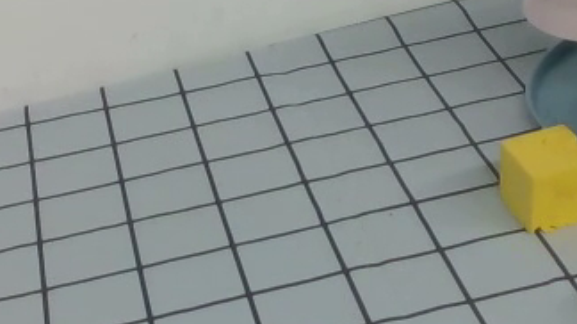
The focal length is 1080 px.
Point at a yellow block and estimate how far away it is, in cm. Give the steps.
Pixel: (551, 175)
Edges: (539, 130), (561, 225)
Span in the image = √((561 − 539)² + (225 − 130)²) = 98 px
Actual span ≈ 4.9 cm
Depth = focal length × actual span / span in the image = 1080 × 4.9 / 98 = 54.0 cm
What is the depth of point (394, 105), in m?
0.648
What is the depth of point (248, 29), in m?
0.717
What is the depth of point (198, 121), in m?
0.657
